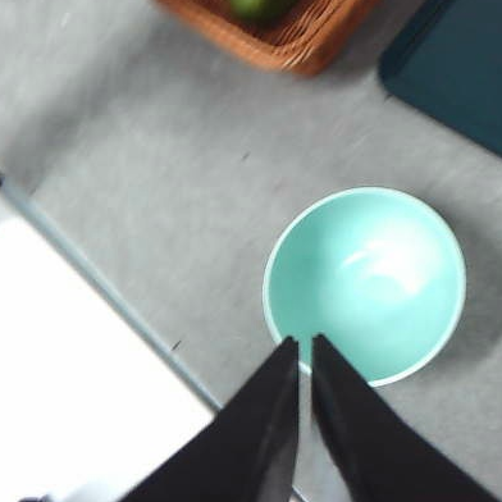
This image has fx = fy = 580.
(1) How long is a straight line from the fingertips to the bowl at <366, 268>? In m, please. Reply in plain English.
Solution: It measures 0.278 metres.
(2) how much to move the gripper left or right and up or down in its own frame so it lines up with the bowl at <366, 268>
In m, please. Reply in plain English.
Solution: Go 0.044 metres right and 0.105 metres down.
